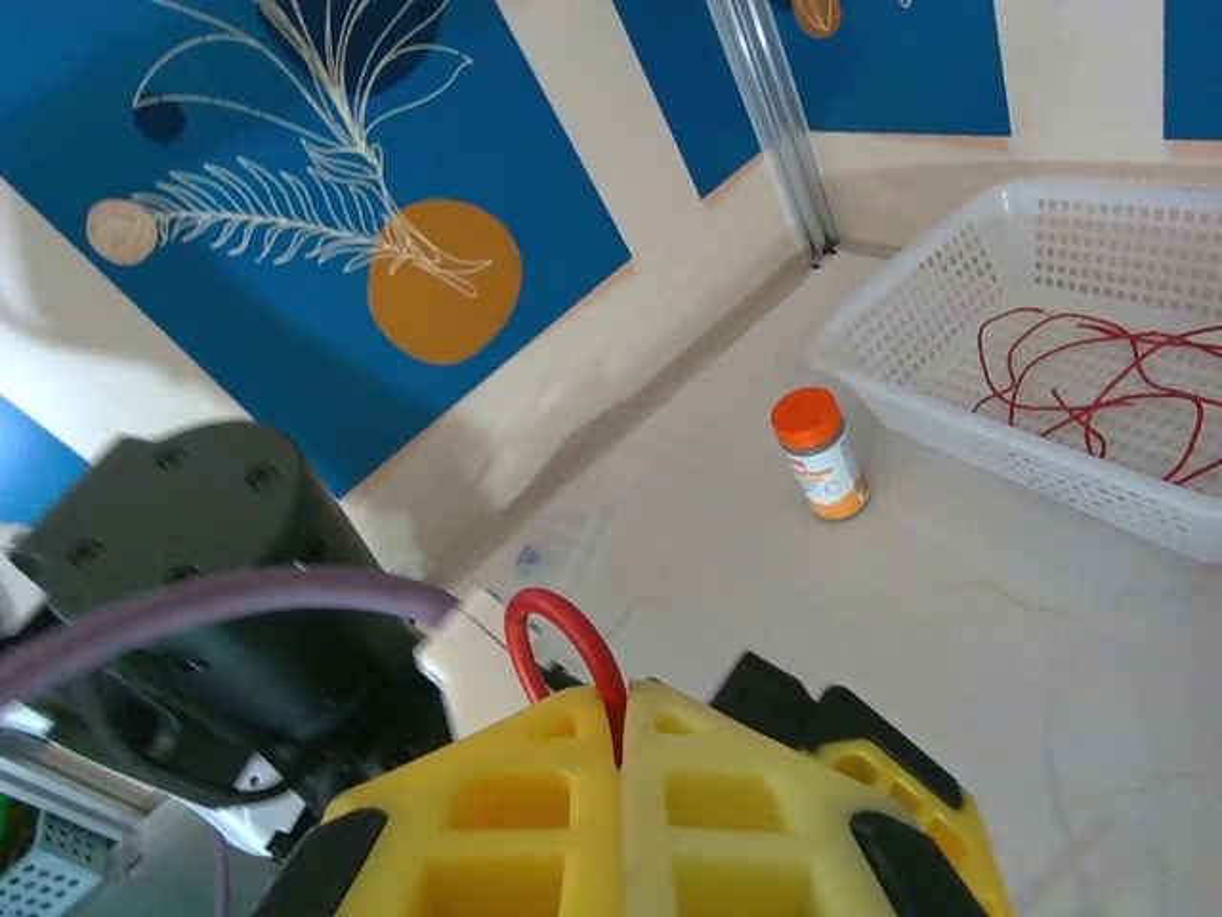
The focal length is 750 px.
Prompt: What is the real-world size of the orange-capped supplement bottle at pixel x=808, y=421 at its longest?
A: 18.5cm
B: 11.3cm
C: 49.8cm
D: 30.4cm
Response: B

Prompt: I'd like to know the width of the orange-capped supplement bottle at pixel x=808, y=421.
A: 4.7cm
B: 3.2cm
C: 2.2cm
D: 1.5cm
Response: A

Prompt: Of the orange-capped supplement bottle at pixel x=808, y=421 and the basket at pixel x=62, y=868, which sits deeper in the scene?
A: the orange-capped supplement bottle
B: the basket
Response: B

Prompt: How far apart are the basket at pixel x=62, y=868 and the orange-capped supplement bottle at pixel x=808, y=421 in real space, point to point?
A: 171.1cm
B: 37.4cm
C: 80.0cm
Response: C

